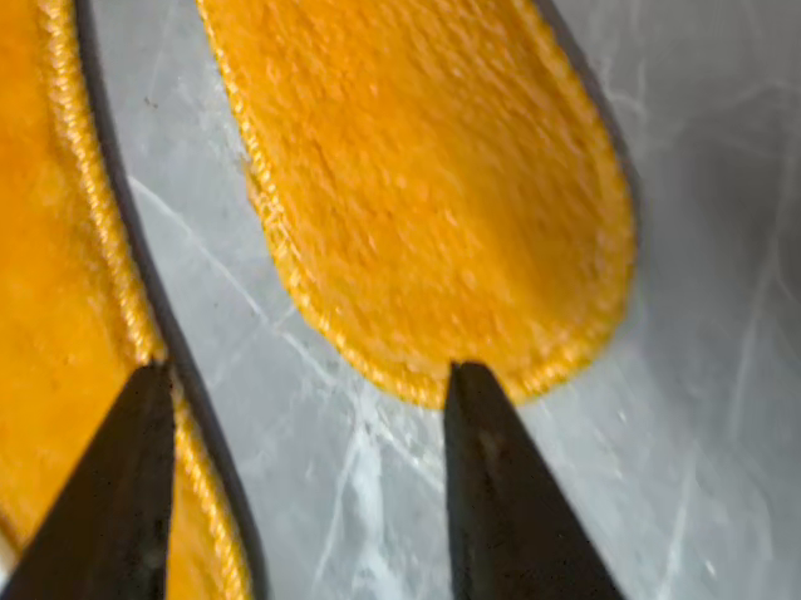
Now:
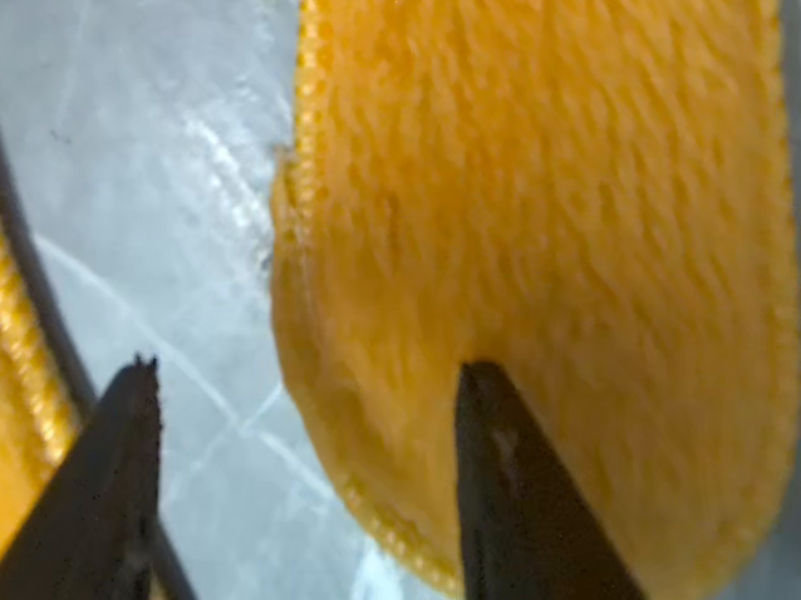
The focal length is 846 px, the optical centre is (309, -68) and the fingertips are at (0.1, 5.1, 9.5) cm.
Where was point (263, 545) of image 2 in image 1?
[281, 419]
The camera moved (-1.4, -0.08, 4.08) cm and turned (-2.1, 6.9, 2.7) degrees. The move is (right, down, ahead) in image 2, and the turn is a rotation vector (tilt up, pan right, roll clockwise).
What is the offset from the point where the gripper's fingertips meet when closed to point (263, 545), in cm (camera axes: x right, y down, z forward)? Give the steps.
Same point in image 1: (281, 419)
Lens distortion: small
Without the rotation = (281, 419) rotated by (2.1, -6.9, -2.7) degrees = (202, 386)
Disparity in y = 386 − 545 = -159 px
Pixels from centre = 386 − (-68) = 454 px
Depth = (focal length × move down − pixels from centre × move ahead) ÷ disparity = (846 × (-0.08) − 454 × 4.08) ÷ (-159) = (-67.68 − 1852.32) ÷ (-159) = -1920 ÷ (-159) = 12.1 cm
Right of the camera ≈ -0.7 cm
Down from the camera ≈ 8.2 cm
From the fingertips = (right, down, depth) − fingertips = (-0.7, 8.2, 12.1) − (0.1, 5.1, 9.5) = (-0.8, 3.1, 2.6) cm
Would the fingertips close on that exact spot? no
